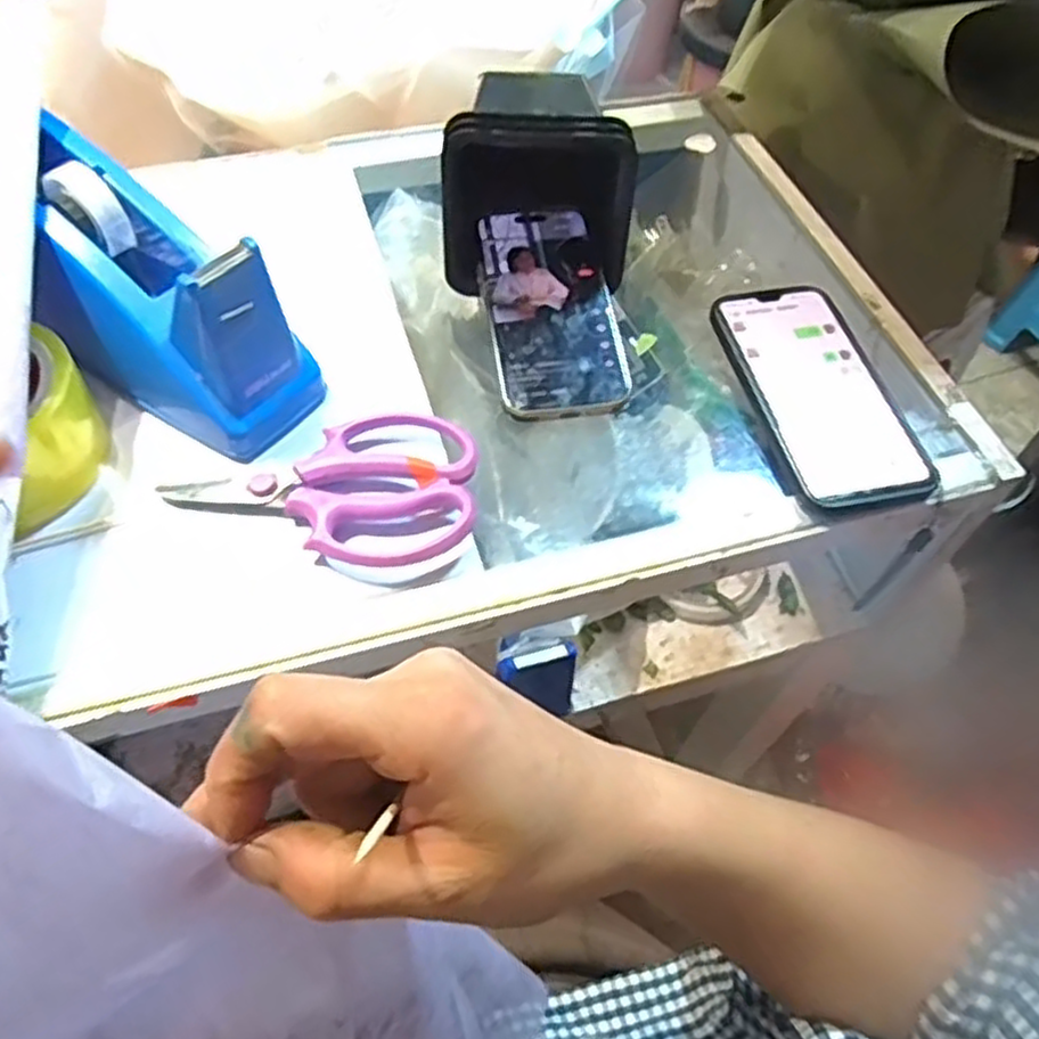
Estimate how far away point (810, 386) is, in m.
0.46
